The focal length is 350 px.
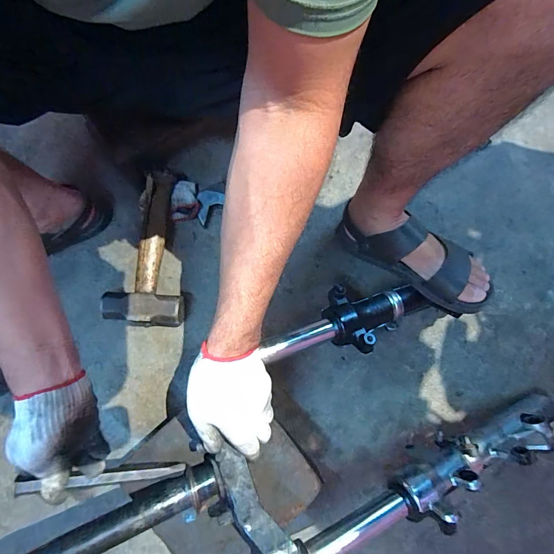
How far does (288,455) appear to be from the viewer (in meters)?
0.452

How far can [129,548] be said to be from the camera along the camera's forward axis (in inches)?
20.27

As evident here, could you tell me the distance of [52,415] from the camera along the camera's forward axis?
13.38 inches

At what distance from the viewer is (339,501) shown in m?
0.539

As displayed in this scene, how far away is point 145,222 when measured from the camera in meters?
0.582

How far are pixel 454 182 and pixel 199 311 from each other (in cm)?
53.5

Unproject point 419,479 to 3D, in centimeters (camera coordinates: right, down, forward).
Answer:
(18.0, 25.7, 43.8)

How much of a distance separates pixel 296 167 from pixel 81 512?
59.8 centimetres

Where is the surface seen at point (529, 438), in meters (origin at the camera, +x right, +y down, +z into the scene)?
(0.358, 0.229, 0.491)

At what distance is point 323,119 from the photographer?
0.841 feet

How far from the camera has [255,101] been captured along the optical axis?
0.882 ft

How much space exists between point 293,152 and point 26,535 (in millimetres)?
661

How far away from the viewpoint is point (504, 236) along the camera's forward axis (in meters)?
0.660

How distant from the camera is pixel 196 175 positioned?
2.151 ft

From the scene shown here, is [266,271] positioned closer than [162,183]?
Yes

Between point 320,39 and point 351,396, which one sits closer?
point 320,39

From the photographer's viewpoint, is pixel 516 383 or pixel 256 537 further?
pixel 516 383

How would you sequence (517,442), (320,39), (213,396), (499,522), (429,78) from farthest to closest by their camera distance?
(499,522)
(517,442)
(213,396)
(429,78)
(320,39)

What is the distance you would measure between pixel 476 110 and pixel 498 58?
0.051m

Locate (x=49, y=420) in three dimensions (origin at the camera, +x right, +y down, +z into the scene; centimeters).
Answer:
(-22.3, 14.0, 33.7)

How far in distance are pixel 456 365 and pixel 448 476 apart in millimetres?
201

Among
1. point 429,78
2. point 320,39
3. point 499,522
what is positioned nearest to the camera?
point 320,39

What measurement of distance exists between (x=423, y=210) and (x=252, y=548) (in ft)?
2.023
